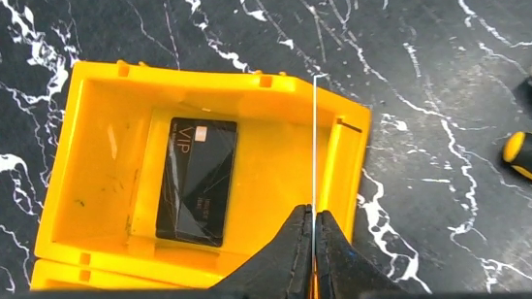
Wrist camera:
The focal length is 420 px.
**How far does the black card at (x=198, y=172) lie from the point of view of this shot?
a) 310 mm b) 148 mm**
a

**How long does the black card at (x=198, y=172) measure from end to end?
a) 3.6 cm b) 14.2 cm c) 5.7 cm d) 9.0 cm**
d

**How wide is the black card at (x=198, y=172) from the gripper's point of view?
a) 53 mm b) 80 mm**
a

